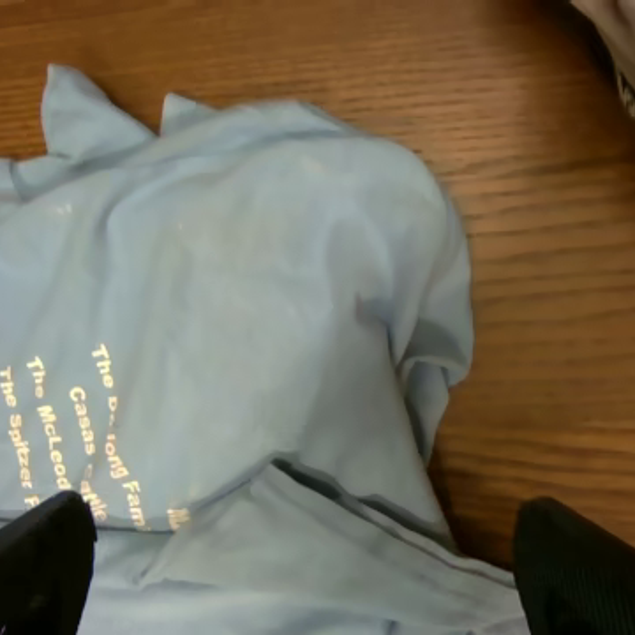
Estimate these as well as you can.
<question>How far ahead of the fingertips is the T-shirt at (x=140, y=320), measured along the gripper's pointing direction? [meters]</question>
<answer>0.189 m</answer>
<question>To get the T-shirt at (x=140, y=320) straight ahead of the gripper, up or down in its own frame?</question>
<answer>down</answer>
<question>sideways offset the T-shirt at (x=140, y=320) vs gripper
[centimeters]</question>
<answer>8.3 cm to the left</answer>
